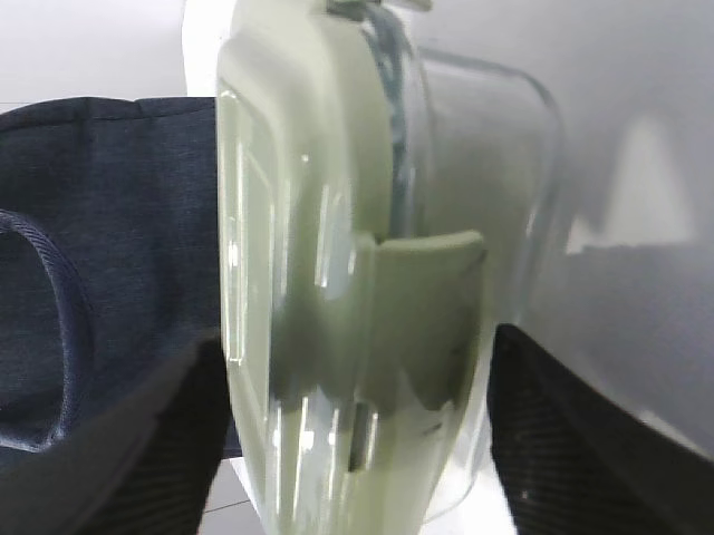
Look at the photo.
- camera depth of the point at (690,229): 9.3cm
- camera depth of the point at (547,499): 8.9cm
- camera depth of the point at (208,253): 32.5cm
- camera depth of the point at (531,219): 13.0cm
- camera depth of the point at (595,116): 10.9cm
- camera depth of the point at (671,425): 10.1cm
